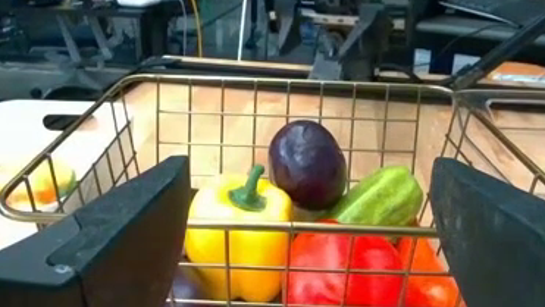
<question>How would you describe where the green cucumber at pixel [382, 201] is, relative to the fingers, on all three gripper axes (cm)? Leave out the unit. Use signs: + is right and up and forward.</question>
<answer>7.3, -14.2, 21.2</answer>
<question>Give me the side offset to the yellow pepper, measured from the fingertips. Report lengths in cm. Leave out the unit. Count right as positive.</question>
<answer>-2.8</answer>
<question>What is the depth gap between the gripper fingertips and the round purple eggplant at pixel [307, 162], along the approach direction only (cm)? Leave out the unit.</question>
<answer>20.6</answer>
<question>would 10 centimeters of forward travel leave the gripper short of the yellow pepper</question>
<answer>yes</answer>
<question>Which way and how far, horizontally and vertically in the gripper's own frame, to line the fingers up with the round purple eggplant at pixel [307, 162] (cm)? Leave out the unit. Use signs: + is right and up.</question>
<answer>1.5, -10.5</answer>
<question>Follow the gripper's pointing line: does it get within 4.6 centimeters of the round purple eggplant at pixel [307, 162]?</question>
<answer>no</answer>
